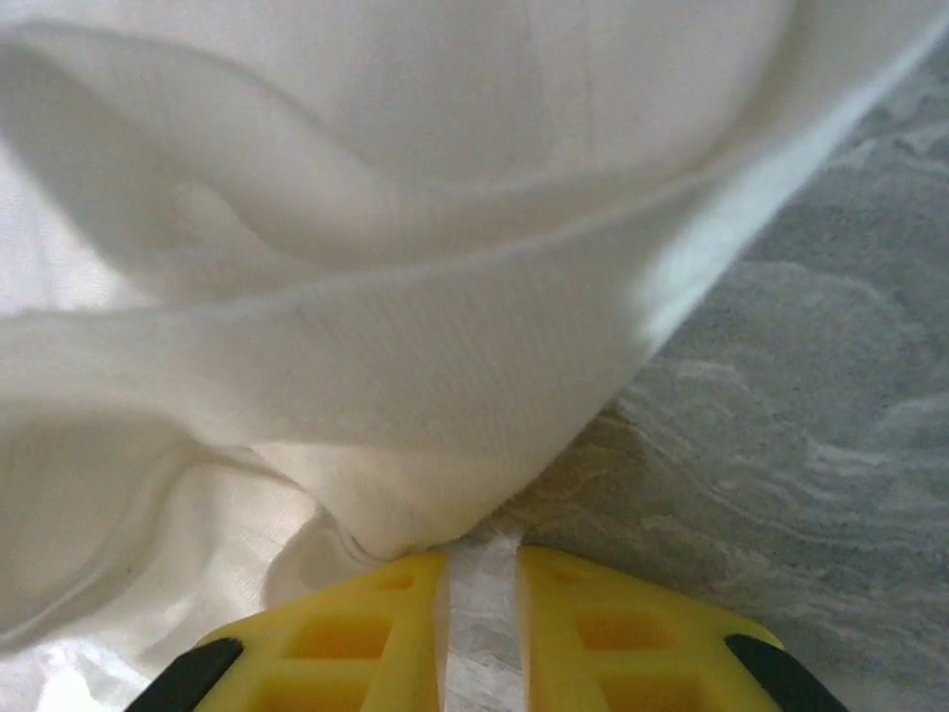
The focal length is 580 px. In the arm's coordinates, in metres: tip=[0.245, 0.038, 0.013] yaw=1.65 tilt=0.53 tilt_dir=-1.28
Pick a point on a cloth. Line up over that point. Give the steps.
Cloth: at (341, 255)
Where the gripper would land: (494, 559)
Error right in the picture ≈ -0.016 m
Error up in the picture ≈ 0.053 m
Picture right, in the arm's axes = (cos(yaw), sin(yaw)) = (cos(1.65), sin(1.65)) = (-0.079, 0.997)
Picture up, in the arm's axes = (-sin(yaw), cos(yaw)) = (-0.997, -0.079)
Move = error right × picture right + error up × picture up = -0.016 × (-0.079, 0.997) + 0.053 × (-0.997, -0.079) = (-0.052, -0.020) m
Goal = tip + move = (0.245, 0.038) + (-0.052, -0.020) = (0.193, 0.018) m
Distance to move = √((-0.052)² + (-0.020)²) = 0.056 m
Lined up to begin with (within 0.02 m)? 0.056 ≥ 0.02, so no
